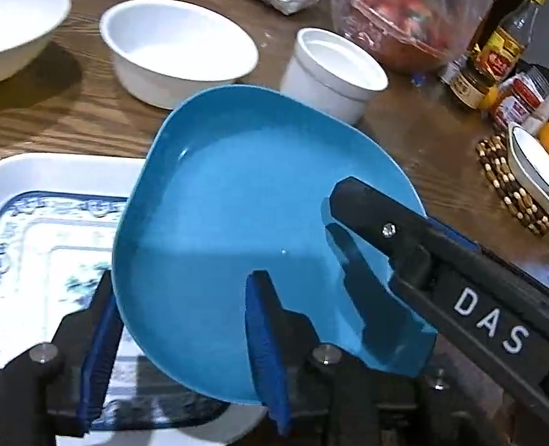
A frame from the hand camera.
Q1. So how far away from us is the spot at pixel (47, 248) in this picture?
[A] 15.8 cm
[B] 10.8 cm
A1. [A]

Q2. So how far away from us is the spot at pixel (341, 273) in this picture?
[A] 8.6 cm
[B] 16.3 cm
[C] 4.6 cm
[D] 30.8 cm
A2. [B]

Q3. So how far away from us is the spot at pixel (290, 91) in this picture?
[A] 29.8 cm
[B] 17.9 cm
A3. [A]

